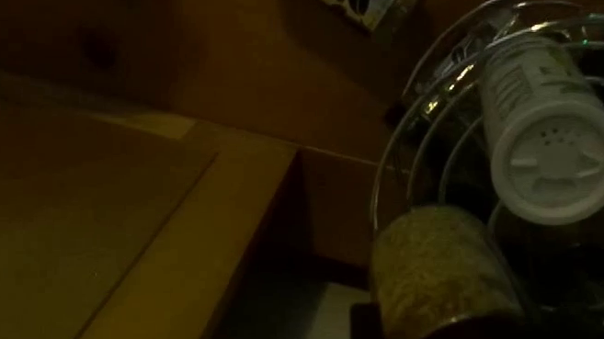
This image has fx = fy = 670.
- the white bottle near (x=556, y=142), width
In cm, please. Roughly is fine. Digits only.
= 4
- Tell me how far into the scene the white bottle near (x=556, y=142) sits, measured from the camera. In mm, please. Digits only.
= 211
